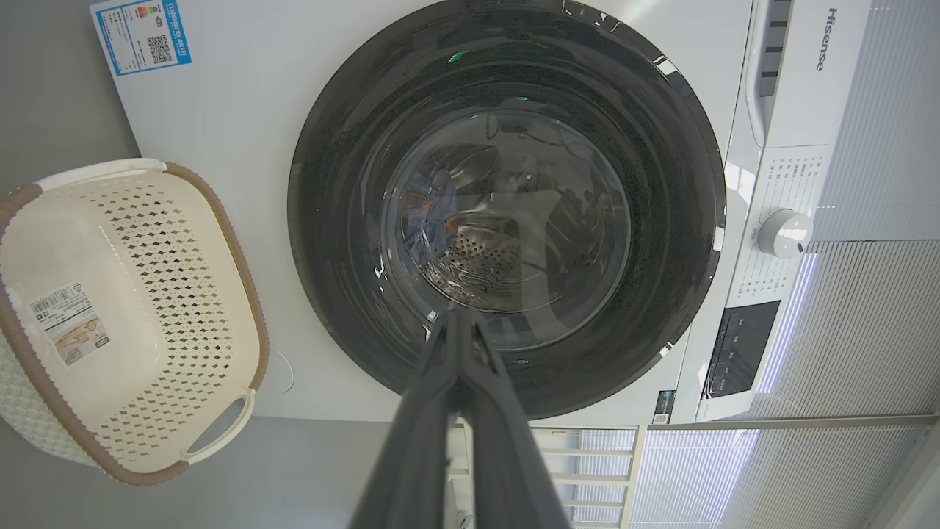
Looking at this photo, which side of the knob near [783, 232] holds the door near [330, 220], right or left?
left
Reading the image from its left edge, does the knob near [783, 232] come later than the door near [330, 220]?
yes
